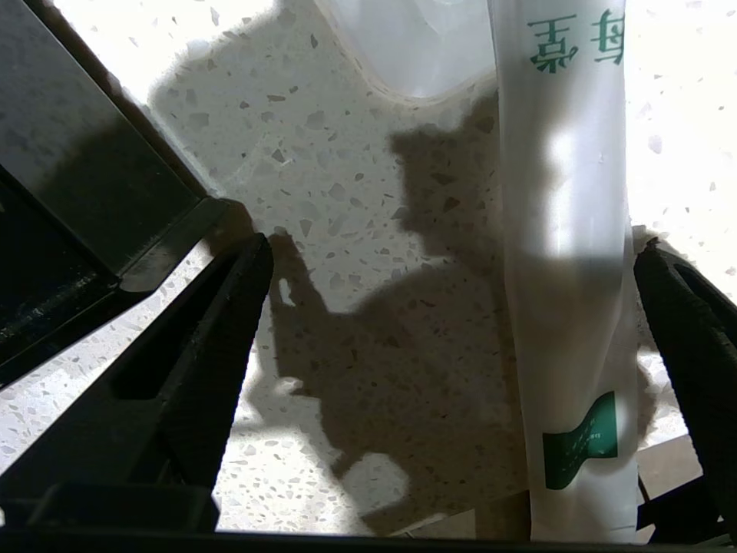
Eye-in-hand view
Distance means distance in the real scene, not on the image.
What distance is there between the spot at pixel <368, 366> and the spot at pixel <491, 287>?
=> approx 0.046 m
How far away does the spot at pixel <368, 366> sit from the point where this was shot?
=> It's about 0.155 m away.
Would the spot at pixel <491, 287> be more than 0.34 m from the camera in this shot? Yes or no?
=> no
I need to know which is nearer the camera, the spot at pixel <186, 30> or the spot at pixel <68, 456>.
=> The spot at pixel <68, 456> is closer to the camera.
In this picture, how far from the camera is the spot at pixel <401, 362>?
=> The spot at pixel <401, 362> sits about 0.153 m away.
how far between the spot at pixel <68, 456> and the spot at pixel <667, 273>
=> 0.117 m or so.
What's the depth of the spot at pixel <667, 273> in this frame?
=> About 0.108 m.
